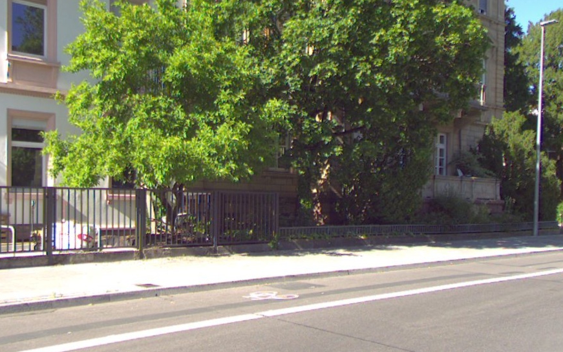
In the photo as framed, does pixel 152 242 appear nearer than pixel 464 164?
Yes

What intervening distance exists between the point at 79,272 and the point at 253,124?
20.3 ft

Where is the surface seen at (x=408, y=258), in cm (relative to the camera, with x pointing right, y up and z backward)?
(300, -192, -1588)

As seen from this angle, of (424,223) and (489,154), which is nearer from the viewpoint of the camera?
(424,223)

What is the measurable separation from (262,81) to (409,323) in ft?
31.3

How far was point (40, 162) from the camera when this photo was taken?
17210mm

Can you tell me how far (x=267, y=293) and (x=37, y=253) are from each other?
4.84 meters

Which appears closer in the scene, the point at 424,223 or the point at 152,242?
the point at 152,242

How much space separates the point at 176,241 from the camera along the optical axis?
48.6ft

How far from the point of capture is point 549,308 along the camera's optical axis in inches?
390

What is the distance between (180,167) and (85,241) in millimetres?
3285

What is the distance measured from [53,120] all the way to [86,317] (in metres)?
10.7

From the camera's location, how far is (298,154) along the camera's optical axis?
58.0 ft

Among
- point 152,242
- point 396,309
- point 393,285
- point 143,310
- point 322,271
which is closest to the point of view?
point 143,310

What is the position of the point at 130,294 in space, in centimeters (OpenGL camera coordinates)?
(-233, -176, -967)

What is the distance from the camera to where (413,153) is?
2266 cm

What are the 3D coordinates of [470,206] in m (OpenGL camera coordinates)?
(6.84, -1.12, -24.63)

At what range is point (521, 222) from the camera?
27.9 meters

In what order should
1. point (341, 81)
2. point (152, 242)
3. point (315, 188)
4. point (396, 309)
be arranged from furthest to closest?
point (315, 188) > point (341, 81) > point (152, 242) > point (396, 309)

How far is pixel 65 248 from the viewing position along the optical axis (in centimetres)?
1495

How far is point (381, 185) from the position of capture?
21031 millimetres

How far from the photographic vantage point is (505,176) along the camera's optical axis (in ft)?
100

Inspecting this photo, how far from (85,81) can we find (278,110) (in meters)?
5.83
